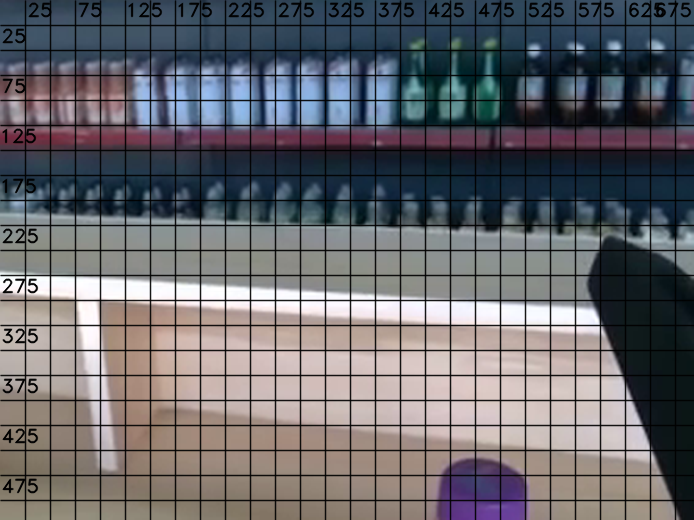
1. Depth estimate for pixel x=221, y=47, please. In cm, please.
Roughly 219 centimeters.
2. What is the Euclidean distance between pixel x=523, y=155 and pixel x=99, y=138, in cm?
Roughly 109 centimeters.
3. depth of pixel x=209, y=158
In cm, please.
Roughly 217 centimeters.
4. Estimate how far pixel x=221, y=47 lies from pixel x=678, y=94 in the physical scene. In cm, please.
Roughly 112 centimeters.
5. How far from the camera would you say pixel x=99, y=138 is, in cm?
Roughly 209 centimeters.
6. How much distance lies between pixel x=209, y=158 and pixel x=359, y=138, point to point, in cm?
Roughly 44 centimeters.
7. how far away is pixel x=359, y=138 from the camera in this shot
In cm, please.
Roughly 198 centimeters.
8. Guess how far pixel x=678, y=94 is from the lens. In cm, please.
Roughly 193 centimeters.
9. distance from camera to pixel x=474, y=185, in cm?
Roughly 210 centimeters.
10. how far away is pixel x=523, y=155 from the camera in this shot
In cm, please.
Roughly 205 centimeters.
